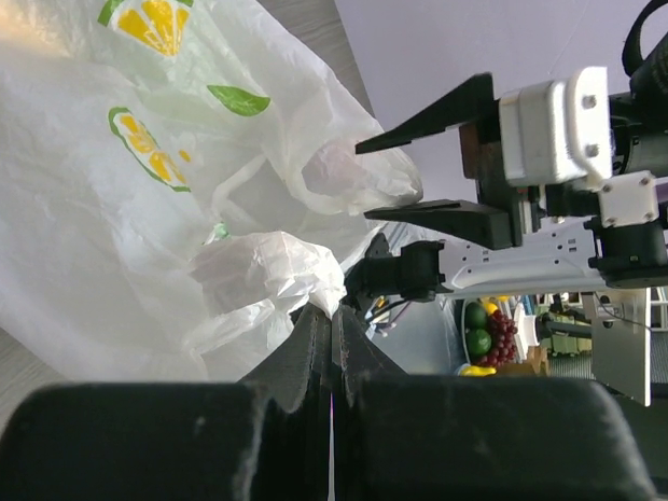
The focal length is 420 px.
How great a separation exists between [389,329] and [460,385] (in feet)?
2.414

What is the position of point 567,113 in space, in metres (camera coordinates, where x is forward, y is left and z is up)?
(0.171, -0.096, 0.056)

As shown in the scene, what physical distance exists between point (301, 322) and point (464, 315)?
3.417ft

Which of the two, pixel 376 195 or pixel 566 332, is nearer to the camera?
pixel 376 195

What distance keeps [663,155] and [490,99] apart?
11.2cm

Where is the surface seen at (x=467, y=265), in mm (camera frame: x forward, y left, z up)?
(581, -183, -21)

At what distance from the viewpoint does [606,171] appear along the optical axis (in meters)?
0.180

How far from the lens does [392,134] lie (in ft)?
0.932

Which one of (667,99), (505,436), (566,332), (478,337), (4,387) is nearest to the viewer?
(505,436)

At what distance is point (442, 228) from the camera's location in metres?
0.271

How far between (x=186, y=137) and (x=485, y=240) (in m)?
0.257

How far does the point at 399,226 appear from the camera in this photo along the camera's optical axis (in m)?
0.850

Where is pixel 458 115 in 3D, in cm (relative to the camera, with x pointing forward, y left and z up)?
(24.0, -7.1, 7.7)

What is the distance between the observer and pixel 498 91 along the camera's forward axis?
0.759 metres

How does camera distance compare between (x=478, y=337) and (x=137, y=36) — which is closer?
(x=137, y=36)

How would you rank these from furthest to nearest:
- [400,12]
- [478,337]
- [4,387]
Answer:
[478,337] → [400,12] → [4,387]

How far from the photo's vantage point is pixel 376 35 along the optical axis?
78.8cm

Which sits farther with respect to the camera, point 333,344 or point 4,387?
point 4,387

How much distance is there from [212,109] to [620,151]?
30.4 cm

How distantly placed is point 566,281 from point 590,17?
434mm

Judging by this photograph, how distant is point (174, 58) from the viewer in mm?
326

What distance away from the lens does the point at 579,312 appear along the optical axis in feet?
4.656

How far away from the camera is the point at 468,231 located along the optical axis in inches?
9.99
